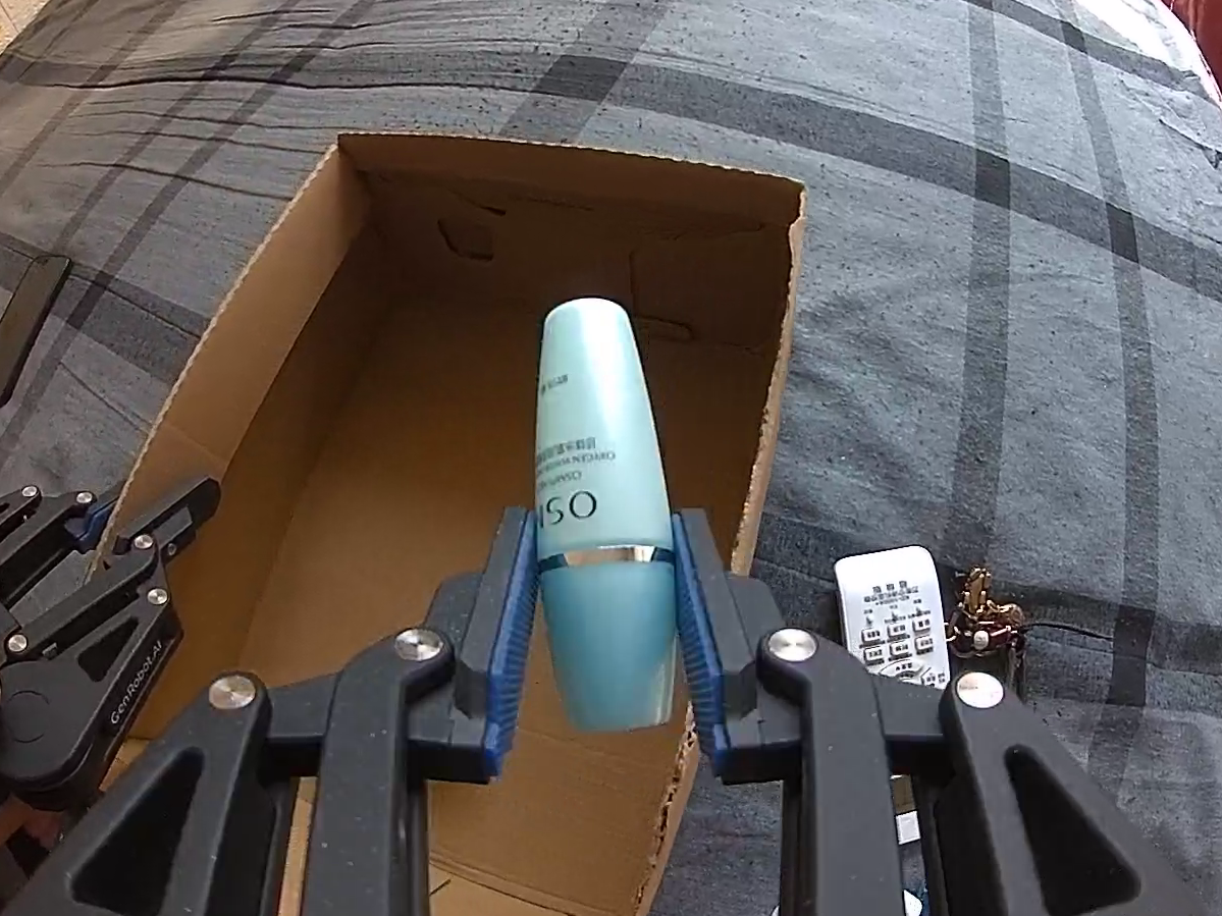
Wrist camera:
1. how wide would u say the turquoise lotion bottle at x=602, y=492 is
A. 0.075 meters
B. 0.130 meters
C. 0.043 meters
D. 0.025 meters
D.
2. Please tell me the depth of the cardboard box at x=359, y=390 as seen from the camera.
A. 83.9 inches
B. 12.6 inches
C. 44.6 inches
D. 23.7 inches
B.
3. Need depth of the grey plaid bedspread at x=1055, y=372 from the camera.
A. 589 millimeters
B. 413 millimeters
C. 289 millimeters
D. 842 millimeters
C.
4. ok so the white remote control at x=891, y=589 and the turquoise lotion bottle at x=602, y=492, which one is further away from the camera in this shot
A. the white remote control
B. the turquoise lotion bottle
A.
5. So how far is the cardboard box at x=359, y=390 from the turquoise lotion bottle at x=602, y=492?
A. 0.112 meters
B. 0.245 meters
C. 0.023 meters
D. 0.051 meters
B.
